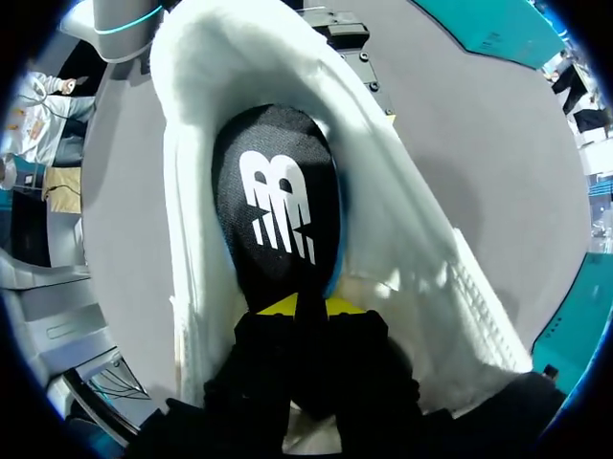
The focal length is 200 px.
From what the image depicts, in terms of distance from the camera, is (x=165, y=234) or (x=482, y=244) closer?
(x=482, y=244)

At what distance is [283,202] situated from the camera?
0.330 feet

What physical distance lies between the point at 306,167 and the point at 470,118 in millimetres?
168

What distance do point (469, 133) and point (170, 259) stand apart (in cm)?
29.0

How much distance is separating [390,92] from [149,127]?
9.62 inches

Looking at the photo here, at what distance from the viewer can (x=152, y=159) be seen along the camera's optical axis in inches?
5.97

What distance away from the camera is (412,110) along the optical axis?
0.435 ft

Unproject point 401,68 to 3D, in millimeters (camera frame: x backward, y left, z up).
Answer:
(-133, -83, 140)

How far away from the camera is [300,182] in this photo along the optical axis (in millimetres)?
100

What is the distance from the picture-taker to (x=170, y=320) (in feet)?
0.479

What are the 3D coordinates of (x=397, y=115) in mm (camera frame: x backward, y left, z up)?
(-134, -67, 83)

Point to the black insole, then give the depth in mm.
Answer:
(279, 205), 101 mm

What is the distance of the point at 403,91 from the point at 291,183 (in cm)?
13.1

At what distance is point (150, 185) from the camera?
151mm

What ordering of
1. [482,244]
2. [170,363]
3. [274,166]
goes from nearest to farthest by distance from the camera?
[274,166]
[482,244]
[170,363]

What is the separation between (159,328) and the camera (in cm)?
14.7

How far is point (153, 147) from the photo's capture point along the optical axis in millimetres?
152

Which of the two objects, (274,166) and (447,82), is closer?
(274,166)
